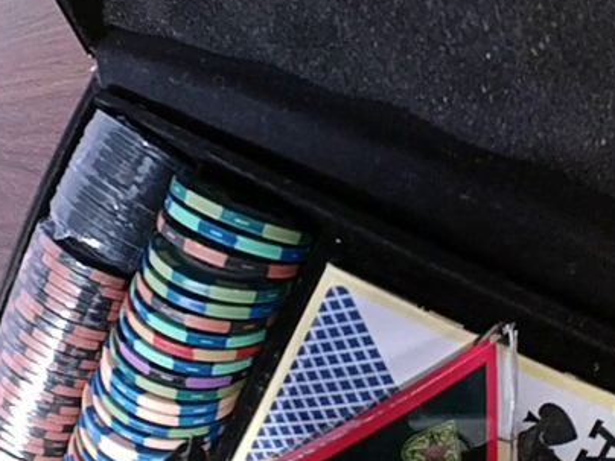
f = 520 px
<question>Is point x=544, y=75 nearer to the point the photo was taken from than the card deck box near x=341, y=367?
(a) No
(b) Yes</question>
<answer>b</answer>
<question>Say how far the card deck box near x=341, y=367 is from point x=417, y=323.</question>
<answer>0.020 m</answer>
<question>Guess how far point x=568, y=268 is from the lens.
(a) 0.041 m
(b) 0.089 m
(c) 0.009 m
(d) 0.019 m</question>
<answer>b</answer>
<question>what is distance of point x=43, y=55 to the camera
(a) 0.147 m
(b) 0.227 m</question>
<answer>b</answer>
